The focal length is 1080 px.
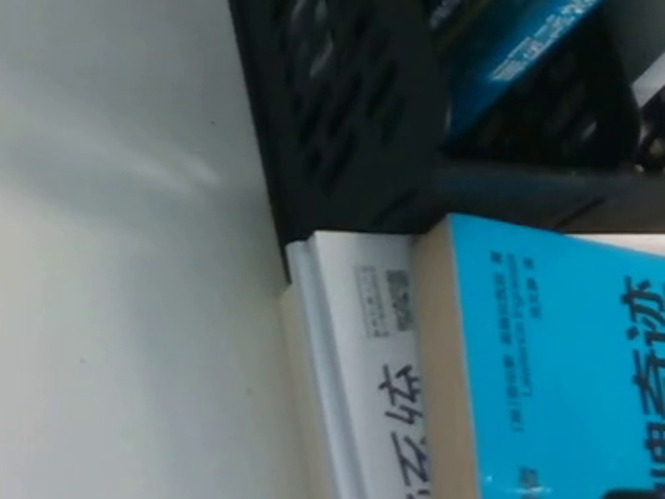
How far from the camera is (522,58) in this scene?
35.1 cm

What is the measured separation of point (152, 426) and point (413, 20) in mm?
157

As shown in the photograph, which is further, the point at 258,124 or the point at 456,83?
the point at 258,124

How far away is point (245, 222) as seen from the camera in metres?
0.41

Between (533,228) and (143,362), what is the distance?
0.467 ft

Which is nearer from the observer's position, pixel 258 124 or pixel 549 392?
pixel 549 392

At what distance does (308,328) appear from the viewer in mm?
354

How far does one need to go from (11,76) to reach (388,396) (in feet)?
0.59

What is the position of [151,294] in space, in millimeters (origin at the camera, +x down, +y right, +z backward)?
(16, -64, -379)

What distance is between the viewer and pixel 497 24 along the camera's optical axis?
34.5 centimetres

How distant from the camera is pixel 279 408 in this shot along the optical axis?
15.07 inches

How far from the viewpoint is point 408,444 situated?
34.7cm

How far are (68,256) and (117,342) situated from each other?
3.5 centimetres

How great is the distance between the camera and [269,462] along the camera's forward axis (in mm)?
371

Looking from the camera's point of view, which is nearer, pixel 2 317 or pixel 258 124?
pixel 2 317

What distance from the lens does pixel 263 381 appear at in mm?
385

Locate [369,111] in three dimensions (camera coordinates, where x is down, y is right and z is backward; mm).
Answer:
(-46, 12, -367)

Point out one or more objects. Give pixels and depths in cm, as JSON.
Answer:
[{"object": "book", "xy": [549, 440], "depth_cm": 34.5}]
